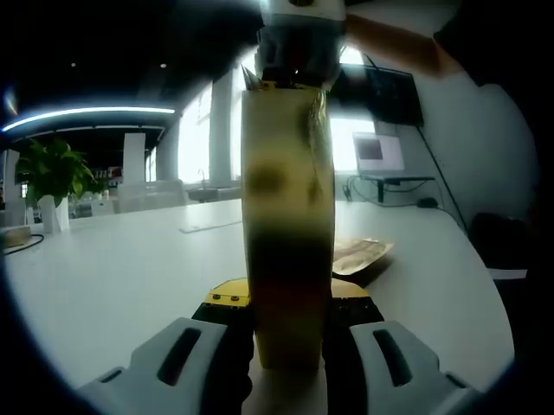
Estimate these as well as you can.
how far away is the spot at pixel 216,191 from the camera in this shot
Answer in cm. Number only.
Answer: 166.5
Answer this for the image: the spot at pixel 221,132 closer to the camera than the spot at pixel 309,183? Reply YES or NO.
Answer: NO
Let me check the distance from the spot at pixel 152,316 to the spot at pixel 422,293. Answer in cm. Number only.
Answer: 27.2
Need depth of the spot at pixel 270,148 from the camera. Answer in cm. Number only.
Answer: 6.8
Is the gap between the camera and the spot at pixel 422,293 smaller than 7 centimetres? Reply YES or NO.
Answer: NO
